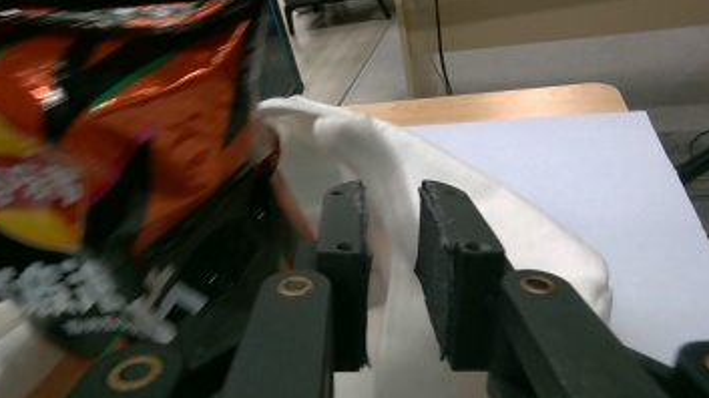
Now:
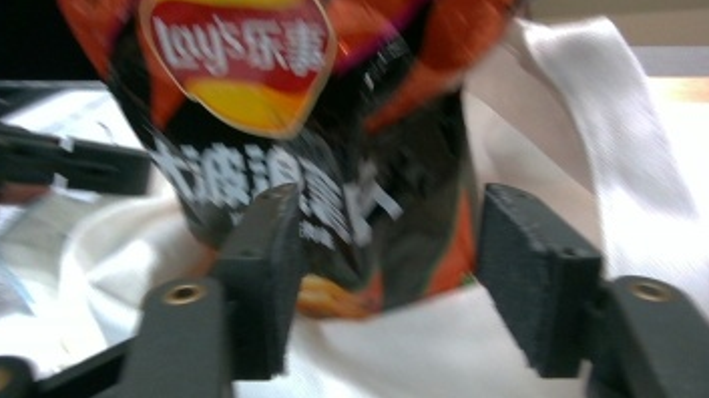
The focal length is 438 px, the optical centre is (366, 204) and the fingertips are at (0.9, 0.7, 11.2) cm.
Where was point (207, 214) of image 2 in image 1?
[42, 324]
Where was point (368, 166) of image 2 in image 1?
[164, 272]
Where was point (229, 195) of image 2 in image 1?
[53, 307]
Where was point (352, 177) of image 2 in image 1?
[141, 293]
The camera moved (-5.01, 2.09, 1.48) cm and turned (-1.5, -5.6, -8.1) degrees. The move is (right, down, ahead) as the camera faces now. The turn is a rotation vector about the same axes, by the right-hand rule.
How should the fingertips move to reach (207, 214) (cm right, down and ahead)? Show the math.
In image 1: (42, 324)
Lens distortion: small
With the camera's turn undone = (42, 324) rotated by (1.5, 5.6, 8.1) degrees = (94, 264)
Disparity in x = 94 - 207 = -113 px
Pixels from centre = 94 - 366 = -272 px
Depth = (focal length × move right - pixels from centre × move ahead) / disparity = (438 × (-5.01) - (-272) × 1.48) / (-113) = (-2194.38 - (-402.56)) / (-113) = -1791.82 / (-113) = 15.9 cm
Right of the camera = (x - centre x) × depth / focal length = (207 - 366) × 15.9 / 438 = -5.8 cm
Down from the camera = (y - centre y) × depth / focal length = (214 - 204) × 15.9 / 438 = 0.4 cm
Offset = (right, down, depth) - fingertips = (-5.8, 0.4, 15.9) - (0.9, 0.7, 11.2) = (-6.7, -0.3, 4.7) cm
Would the fingertips close on that exact spot? no
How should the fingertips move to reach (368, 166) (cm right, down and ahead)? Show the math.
In image 1: (164, 272)
Lens distortion: small
With the camera's turn undone = (164, 272) rotated by (1.5, 5.6, 8.1) degrees = (208, 233)
Disparity in x = 208 - 368 = -160 px
Pixels from centre = 208 - 366 = -158 px
Depth = (focal length × move right - pixels from centre × move ahead) / disparity = (438 × (-5.01) - (-158) × 1.48) / (-160) = (-2194.38 - (-233.84)) / (-160) = -1960.54 / (-160) = 12.3 cm
Right of the camera = (x - centre x) × depth / focal length = (368 - 366) × 12.3 / 438 = 0.1 cm
Down from the camera = (y - centre y) × depth / focal length = (166 - 204) × 12.3 / 438 = -1.1 cm
Offset = (right, down, depth) - fingertips = (0.1, -1.1, 12.3) - (0.9, 0.7, 11.2) = (-0.8, -1.8, 1.1) cm
Would the fingertips close on that exact spot? maybe
